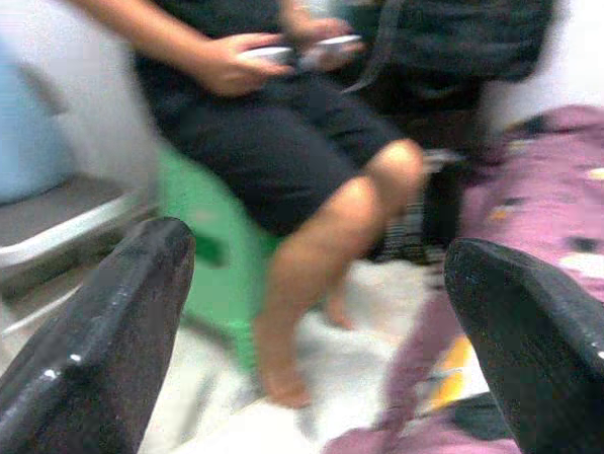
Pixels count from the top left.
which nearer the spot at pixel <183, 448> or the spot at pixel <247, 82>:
The spot at pixel <247, 82>.
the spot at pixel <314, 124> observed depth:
0.844 metres.
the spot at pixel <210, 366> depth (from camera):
1.032 metres.
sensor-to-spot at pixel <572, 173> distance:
0.953 metres.
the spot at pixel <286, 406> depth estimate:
0.941 metres.
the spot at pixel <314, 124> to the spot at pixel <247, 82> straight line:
0.192 metres.
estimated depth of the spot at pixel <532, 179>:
0.942 metres.
